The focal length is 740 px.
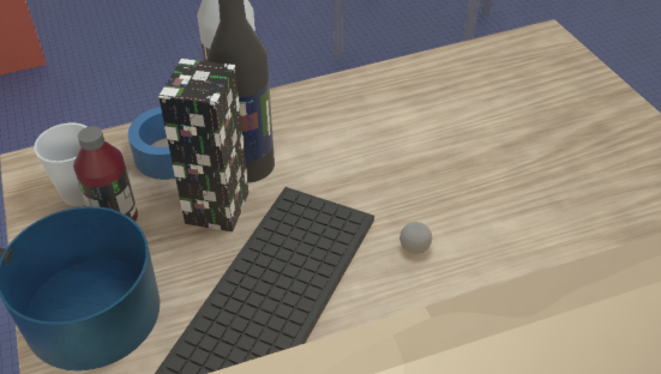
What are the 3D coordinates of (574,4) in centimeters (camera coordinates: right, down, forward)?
(79.1, -59.6, 249.7)

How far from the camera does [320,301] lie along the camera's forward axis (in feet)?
2.829

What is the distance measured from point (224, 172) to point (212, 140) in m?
0.050

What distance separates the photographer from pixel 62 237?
0.877m

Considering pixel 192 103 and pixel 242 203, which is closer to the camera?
pixel 192 103

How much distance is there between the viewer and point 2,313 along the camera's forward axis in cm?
160.2

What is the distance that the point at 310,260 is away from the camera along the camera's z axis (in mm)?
902

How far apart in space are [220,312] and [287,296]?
81 mm

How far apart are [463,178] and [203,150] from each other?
37.4 cm

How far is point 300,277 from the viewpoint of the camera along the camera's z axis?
884 mm

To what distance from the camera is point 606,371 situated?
0.332m

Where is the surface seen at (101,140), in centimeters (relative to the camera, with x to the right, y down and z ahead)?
(-27.7, -5.6, 87.2)

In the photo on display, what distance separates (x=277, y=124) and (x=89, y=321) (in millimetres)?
468

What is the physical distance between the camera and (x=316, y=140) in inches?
42.77

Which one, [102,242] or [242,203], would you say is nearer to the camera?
[102,242]

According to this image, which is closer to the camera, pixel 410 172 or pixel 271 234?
pixel 271 234

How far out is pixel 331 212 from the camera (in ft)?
3.149
